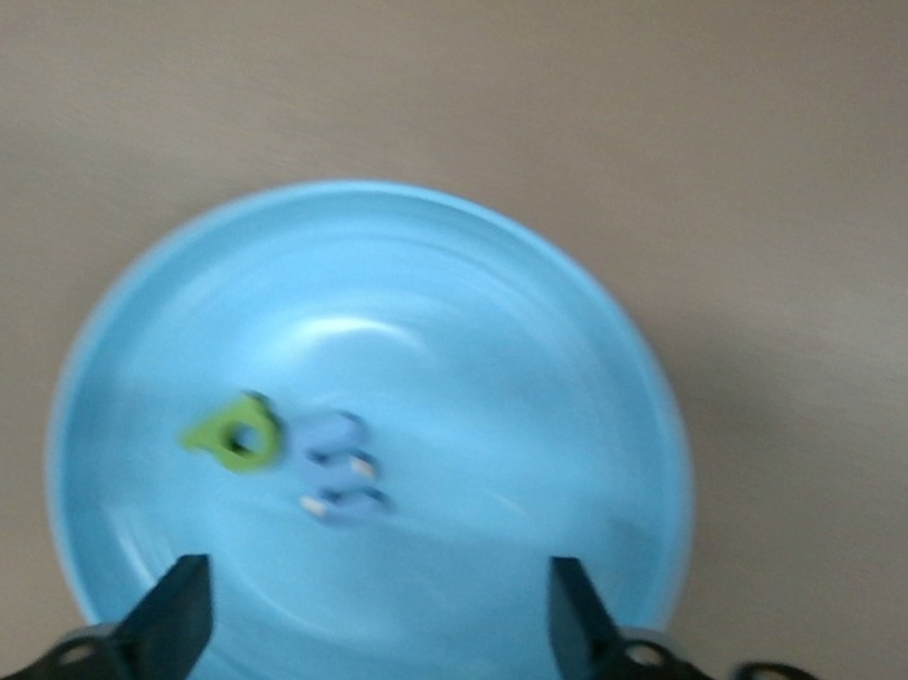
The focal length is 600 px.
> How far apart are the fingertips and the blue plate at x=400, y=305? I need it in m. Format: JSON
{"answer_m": 0.086}
